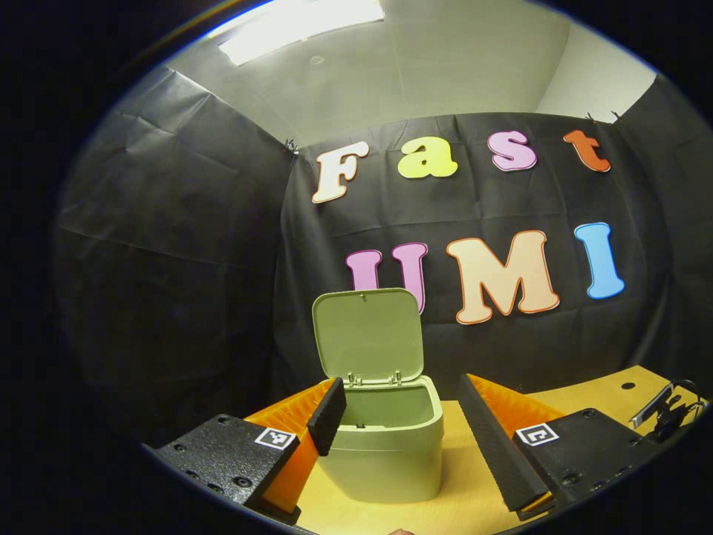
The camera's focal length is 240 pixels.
(1) Estimate depth: the point at <305, 257>. Use millimetres.
Solution: approximately 967 mm
(2) Estimate depth: the point at <447, 206>. Use millimetres.
Solution: approximately 735 mm
(3) Estimate depth: the point at <451, 222>. Use millimetres.
Solution: approximately 720 mm
(4) Estimate depth: the point at <435, 357>. Use millimetres.
Solution: approximately 709 mm
